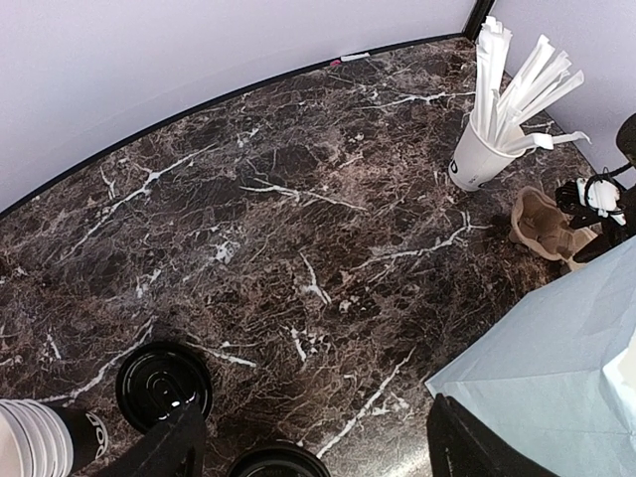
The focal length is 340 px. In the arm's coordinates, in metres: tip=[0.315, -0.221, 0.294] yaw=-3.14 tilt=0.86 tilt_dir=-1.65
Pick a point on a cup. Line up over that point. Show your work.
Cup: pixel (475, 163)
Going straight down, the gripper lands at: (293, 398)
Gap right in the picture ≈ 0.237 m
Gap up in the picture ≈ 0.274 m
Picture right, in the arm's axes = (cos(yaw), sin(yaw)) = (cos(-3.14), sin(-3.14)) = (-1.000, -0.002)
Picture up, in the arm's axes = (-sin(yaw), cos(yaw)) = (0.002, -1.000)
Move = gap right × picture right + gap up × picture up = 0.237 × (-1.000, -0.002) + 0.274 × (0.002, -1.000) = (-0.236, -0.274) m
New position = tip + move = (0.315, -0.221) + (-0.236, -0.274) = (0.079, -0.495) m
Length of the move = √((-0.236)² + (-0.274)²) = 0.362 m
Lined up to begin with (within 0.02 m)? 0.362 ≥ 0.02, so no
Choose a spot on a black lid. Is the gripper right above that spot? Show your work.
Black lid: pixel (162, 377)
Going straight down, the gripper lands at: (293, 398)
Gap right in the picture ≈ -0.122 m
Gap up in the picture ≈ 0.015 m
Picture right, in the arm's axes = (cos(yaw), sin(yaw)) = (cos(-3.14), sin(-3.14)) = (-1.000, -0.002)
Picture up, in the arm's axes = (-sin(yaw), cos(yaw)) = (0.002, -1.000)
Move = gap right × picture right + gap up × picture up = -0.122 × (-1.000, -0.002) + 0.015 × (0.002, -1.000) = (0.122, -0.015) m
New position = tip + move = (0.315, -0.221) + (0.122, -0.015) = (0.437, -0.236) m
Length of the move = √(0.122² + (-0.015)²) = 0.123 m
Lined up (within 0.02 m)? 0.123 ≥ 0.02, so no
